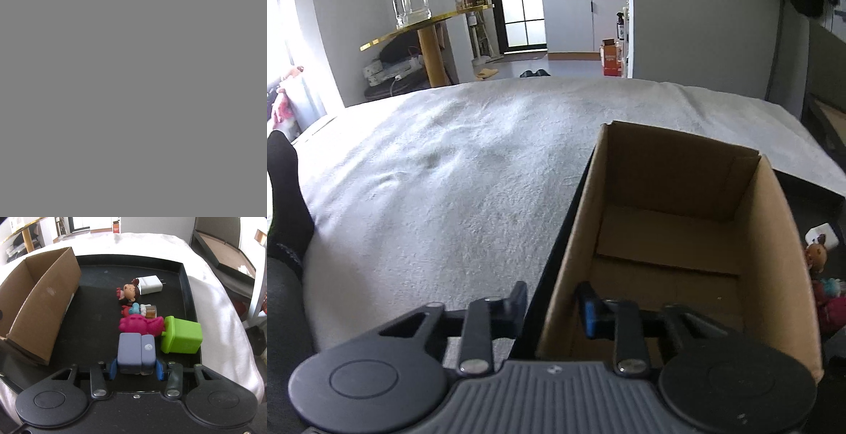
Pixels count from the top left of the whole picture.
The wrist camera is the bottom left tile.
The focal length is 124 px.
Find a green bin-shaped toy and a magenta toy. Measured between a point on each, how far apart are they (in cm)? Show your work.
Green bin-shaped toy: pixel (182, 334), depth ≈ 13.3 cm
Magenta toy: pixel (142, 324), depth ≈ 14.8 cm
Offset across the image ≈ 4.7 cm
Depth offset = 14.8 - 13.3 = 1.5 cm
Total distance = sqrt(offset across the image^2 + depth offset^2) = sqrt(4.7^2 + 1.5^2) = 4.9 cm
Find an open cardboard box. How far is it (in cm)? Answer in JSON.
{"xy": [43, 310], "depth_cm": 12.0}
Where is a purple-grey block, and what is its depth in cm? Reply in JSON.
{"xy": [136, 353], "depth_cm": 11.0}
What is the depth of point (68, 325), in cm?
17.9
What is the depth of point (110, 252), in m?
0.343
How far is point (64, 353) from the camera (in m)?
0.153
